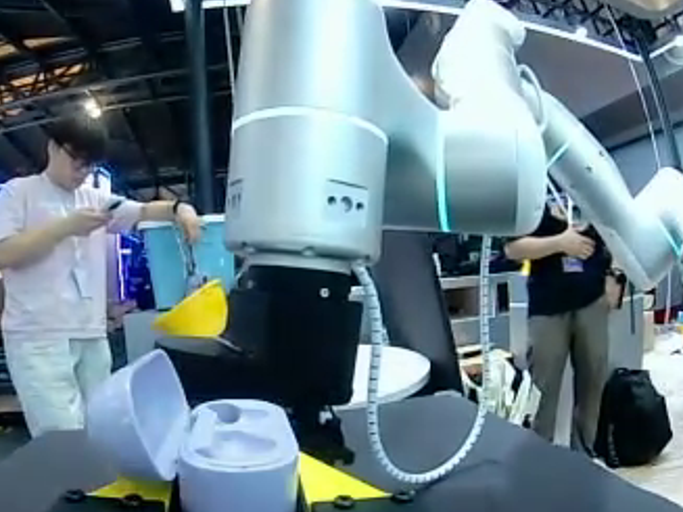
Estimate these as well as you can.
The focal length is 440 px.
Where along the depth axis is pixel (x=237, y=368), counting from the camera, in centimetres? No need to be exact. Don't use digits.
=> Twenty-one centimetres
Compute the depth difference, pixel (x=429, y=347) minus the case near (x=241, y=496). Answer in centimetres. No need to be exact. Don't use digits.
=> One hundred four centimetres
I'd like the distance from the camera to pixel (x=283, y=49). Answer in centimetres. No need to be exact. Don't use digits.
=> Twenty-three centimetres
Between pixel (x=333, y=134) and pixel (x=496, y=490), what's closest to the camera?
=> Pixel (x=333, y=134)
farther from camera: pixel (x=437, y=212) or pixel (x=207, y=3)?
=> Pixel (x=207, y=3)
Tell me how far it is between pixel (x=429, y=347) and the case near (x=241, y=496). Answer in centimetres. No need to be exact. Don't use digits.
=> One hundred nine centimetres
